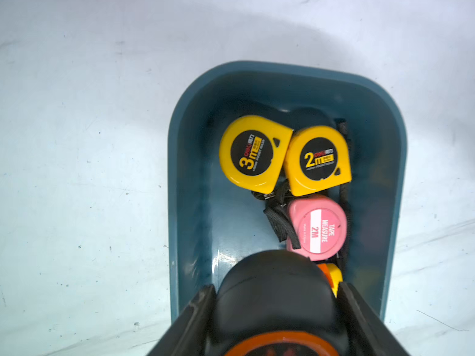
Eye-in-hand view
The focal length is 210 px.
The width across the small yellow plastic tape measure located at 254,140 works out to 0.051 m.
The pink tape measure located at 316,214 lies at roughly 0.182 m from the camera.
The small yellow plastic tape measure located at 254,140 is at a depth of 0.160 m.
